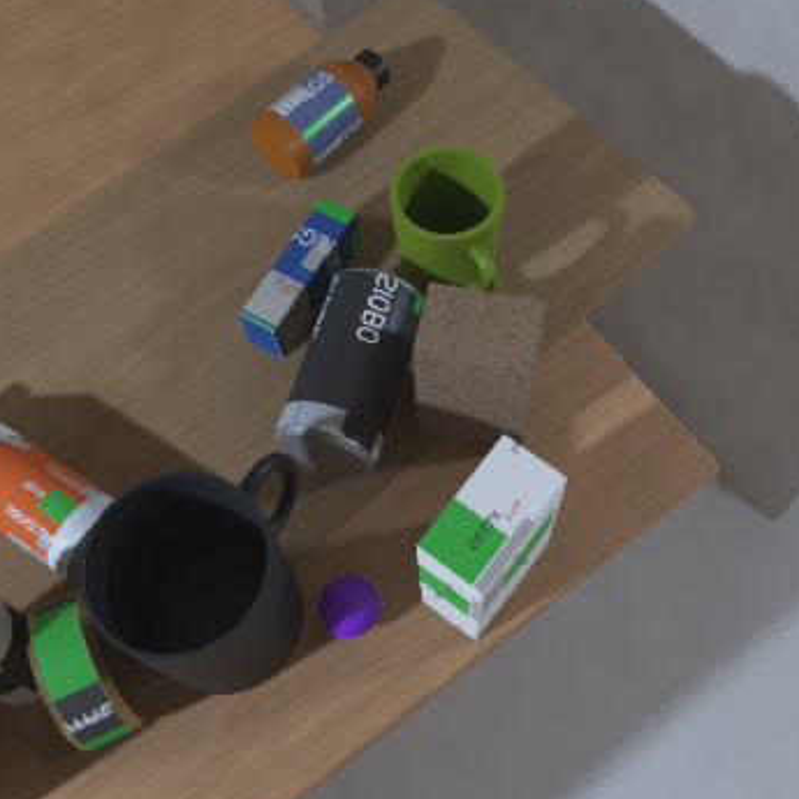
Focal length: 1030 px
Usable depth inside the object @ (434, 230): 9 cm
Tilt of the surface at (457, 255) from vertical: 3°
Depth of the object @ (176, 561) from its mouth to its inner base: 13 cm
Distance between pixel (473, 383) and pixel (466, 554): 12 cm
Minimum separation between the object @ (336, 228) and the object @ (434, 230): 3 cm
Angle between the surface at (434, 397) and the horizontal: 90°
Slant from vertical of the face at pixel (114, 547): 0°
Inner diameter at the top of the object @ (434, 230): 6 cm
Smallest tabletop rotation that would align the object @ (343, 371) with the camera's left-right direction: 73°
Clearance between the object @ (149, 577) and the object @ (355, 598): 1 cm
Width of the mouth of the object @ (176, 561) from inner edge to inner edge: 9 cm
